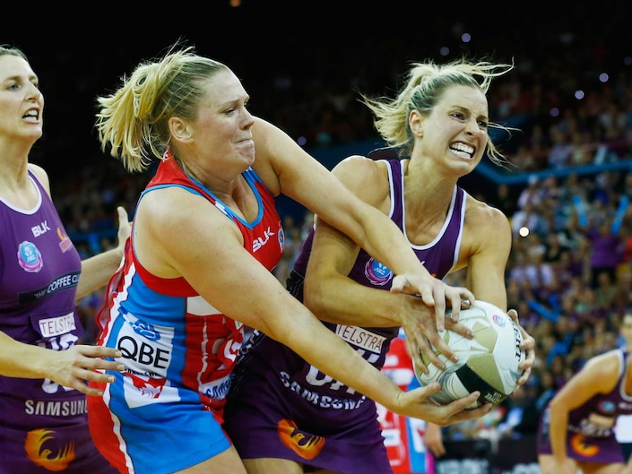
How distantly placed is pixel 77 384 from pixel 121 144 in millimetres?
1263

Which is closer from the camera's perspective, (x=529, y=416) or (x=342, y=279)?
(x=342, y=279)

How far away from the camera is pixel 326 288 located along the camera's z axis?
242 inches

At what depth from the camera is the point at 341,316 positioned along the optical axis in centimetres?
608

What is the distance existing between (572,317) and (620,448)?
292 inches

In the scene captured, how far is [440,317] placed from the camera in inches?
209

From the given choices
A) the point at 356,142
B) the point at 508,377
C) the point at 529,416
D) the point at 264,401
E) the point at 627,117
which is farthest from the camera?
the point at 356,142

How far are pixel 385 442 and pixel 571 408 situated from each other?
70.1 inches

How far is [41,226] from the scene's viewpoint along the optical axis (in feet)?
25.2

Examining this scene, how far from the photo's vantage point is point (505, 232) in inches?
275

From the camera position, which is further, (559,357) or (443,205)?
(559,357)

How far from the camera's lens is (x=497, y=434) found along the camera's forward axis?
1779 centimetres

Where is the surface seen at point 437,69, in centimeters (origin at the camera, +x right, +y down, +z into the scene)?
(48, -66, 736)

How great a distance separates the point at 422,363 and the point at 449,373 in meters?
0.14

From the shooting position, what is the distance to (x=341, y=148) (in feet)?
110

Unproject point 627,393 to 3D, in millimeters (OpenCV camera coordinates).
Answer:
(2267, 1144, 13652)

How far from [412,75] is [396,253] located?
68.0 inches

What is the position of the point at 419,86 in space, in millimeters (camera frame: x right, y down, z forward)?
(400, -580, 7196)

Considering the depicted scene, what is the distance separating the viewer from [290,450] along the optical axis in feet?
21.7

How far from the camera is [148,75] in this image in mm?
6105

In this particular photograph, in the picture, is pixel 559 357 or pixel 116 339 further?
pixel 559 357

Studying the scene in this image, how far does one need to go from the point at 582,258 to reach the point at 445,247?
1641cm

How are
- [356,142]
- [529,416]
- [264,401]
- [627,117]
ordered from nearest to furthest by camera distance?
1. [264,401]
2. [529,416]
3. [627,117]
4. [356,142]
